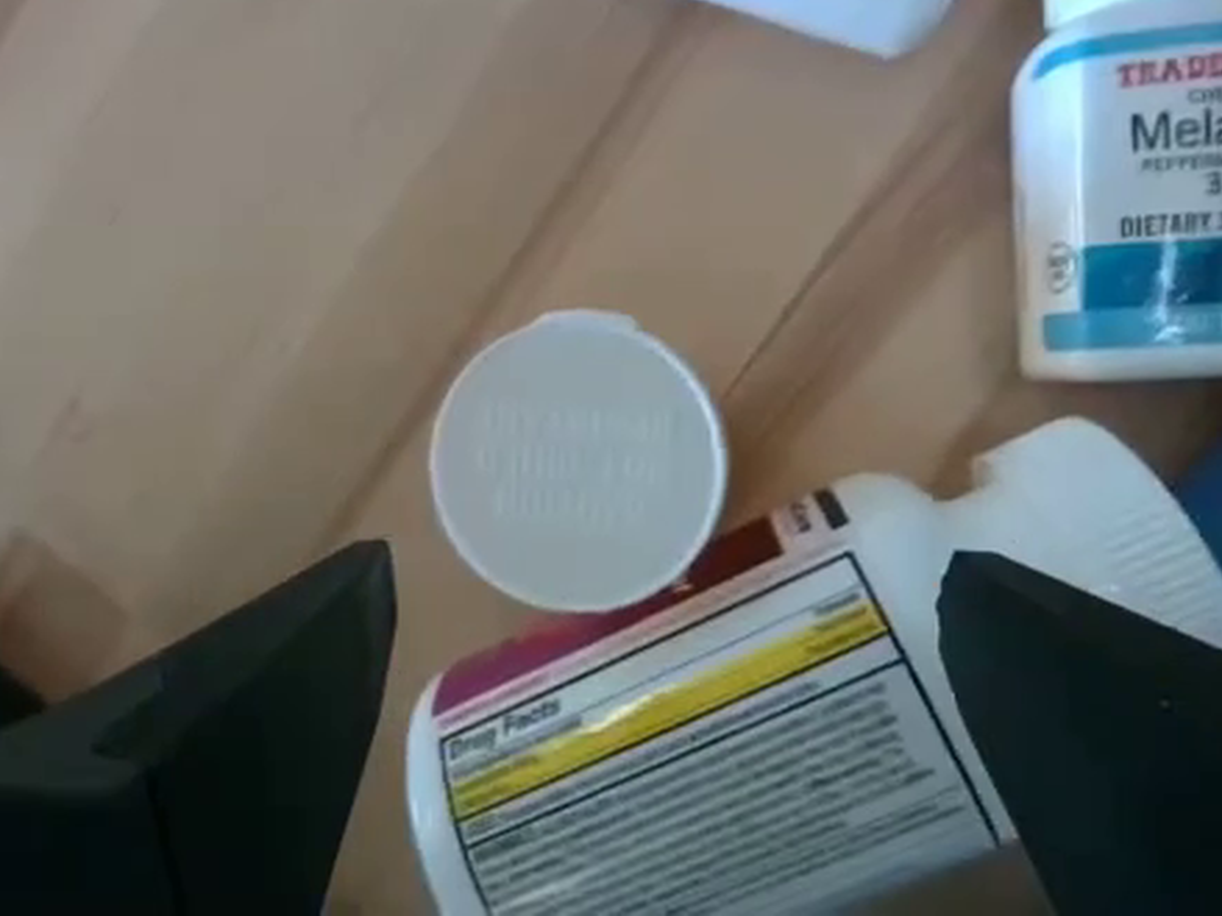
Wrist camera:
Query: Depth estimate for the Melatonin bottle, please.
Options: 30mm | 143mm | 51mm | 85mm
Result: 143mm
Query: Can the hand, opened 20mm, get around the round white cap?
Options: Yes | No
Result: No
Query: distance between the Melatonin bottle at (1206, 179) and the round white cap at (577, 458)?
Options: 226mm | 111mm
Result: 111mm
